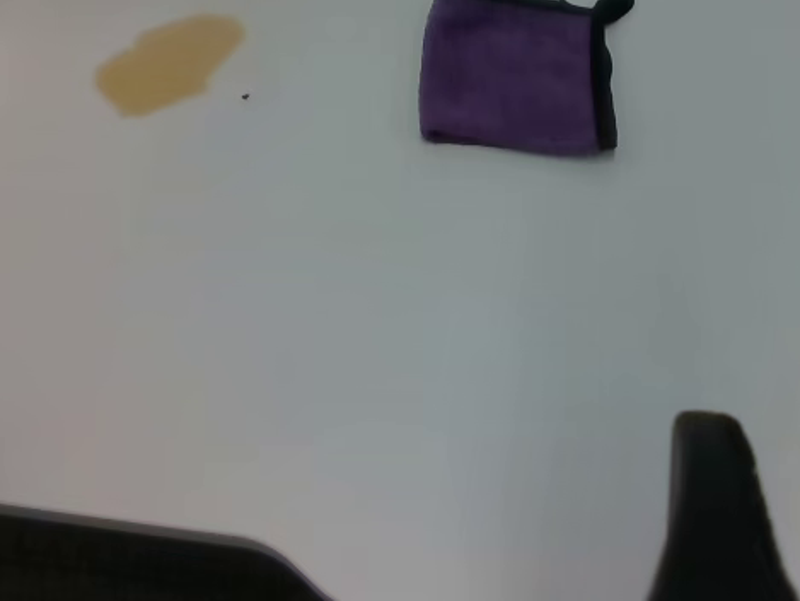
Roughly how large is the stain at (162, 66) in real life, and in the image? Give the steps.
True size ≈ 8.7 cm
Edges: (101, 92), (244, 32)
Apparent size = √((244 − 101)² + (92 − 32)²) = 155 px
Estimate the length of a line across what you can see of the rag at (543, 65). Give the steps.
True size ≈ 11.2 cm
Edges: (421, 55), (612, 72)
Apparent size = √((612 − 421)² + (72 − 55)²) = 192 px
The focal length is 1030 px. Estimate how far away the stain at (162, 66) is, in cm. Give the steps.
Depth = focal length × true size / apparent size = 1030 × 8.7 / 155 = 57.8 cm
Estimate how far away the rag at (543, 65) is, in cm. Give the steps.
Depth = focal length × true size / apparent size = 1030 × 11.2 / 192 = 60.1 cm
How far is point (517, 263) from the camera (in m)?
0.548
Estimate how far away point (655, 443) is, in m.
0.499
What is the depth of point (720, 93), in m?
0.625
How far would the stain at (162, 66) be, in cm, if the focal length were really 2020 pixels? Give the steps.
Depth = focal length × true size / apparent size = 2020 × 8.7 / 155 = 113.4 cm
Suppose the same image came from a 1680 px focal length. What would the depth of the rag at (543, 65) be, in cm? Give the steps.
Depth = focal length × true size / apparent size = 1680 × 11.2 / 192 = 98.0 cm
